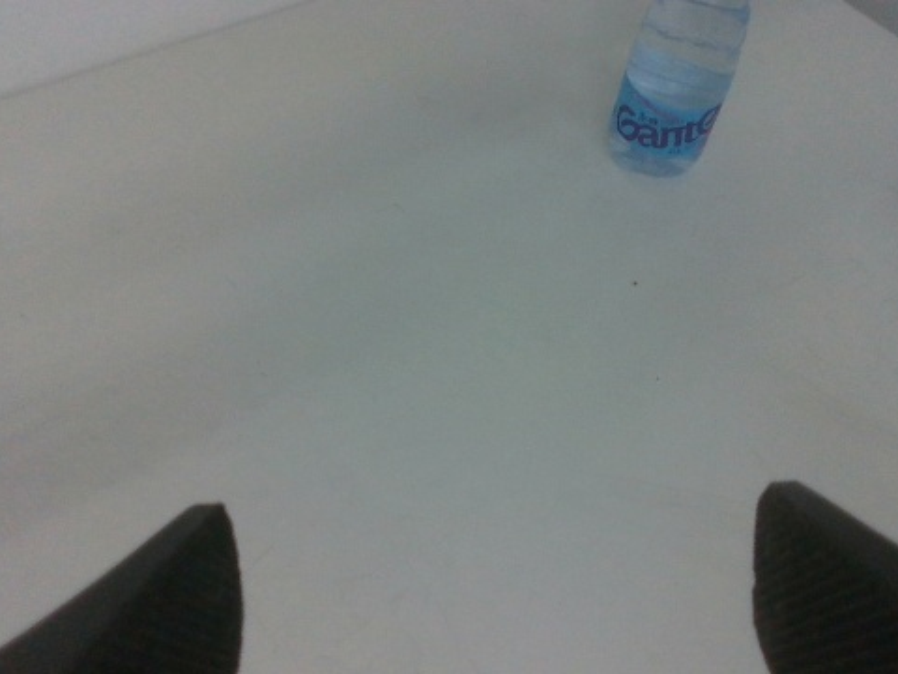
What's the left-right separation from the fingertips to the bottle in millimetres? Roughly is fine. Leave out the unit. Count right as positive.
Answer: 111
How much farther forward along the tool axis is the bottle than the fingertips in millimetres? Roughly is fine. Leave out the unit.
Answer: 414
Gripper-frame vertical error to the bottle in millimetres? Roughly is fine. Leave out the unit. Positive means down.
Answer: -32
